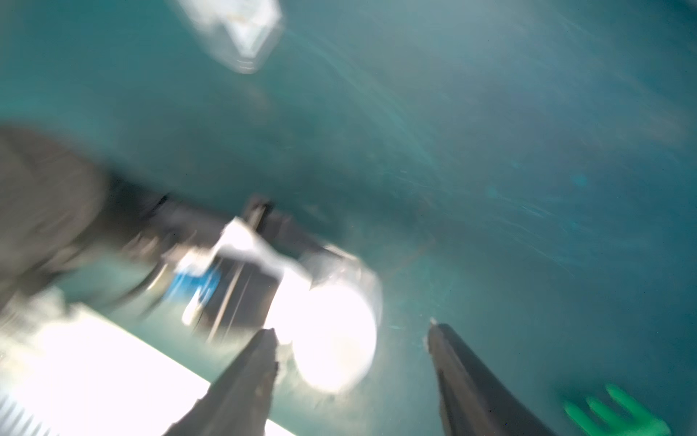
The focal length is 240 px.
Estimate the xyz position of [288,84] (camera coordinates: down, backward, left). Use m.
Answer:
(-0.142, -0.311, 0.076)

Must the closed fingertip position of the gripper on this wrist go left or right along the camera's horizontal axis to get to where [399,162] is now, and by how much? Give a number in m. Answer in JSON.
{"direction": "right", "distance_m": 0.063}

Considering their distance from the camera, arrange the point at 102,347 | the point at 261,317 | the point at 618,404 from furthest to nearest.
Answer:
the point at 618,404, the point at 102,347, the point at 261,317

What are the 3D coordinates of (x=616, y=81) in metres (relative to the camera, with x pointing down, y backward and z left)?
(-0.156, -0.334, -0.368)

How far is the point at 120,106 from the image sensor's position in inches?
11.67

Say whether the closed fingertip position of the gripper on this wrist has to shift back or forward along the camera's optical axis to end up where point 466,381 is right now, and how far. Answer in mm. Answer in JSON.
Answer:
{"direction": "back", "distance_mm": 23}

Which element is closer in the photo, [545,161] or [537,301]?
[537,301]

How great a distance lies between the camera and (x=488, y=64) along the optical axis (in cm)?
32.8

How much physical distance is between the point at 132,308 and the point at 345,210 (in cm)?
26.0

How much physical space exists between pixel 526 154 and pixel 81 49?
57.5 centimetres

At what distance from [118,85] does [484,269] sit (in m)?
0.495

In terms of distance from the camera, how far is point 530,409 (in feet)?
0.924

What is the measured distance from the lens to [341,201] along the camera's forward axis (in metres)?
0.298

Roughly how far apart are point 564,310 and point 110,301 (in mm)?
529

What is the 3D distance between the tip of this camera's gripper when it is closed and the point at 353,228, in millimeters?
201

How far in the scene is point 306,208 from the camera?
29.5 cm

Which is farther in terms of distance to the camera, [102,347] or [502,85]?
[502,85]

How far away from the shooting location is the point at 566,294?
29.9 cm

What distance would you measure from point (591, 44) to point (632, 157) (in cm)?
15.5

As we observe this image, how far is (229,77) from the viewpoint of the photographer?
1.008 feet

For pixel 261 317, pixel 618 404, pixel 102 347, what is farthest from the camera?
pixel 618 404

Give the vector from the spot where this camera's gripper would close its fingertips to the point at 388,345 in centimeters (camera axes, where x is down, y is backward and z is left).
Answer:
(10.1, -18.7, -4.6)

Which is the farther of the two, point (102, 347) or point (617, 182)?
point (617, 182)

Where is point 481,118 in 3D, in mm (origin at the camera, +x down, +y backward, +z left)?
(-104, -319, -173)

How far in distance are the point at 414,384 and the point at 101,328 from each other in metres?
0.352

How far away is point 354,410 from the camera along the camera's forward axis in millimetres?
273

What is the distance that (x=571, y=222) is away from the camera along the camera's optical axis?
0.309 meters
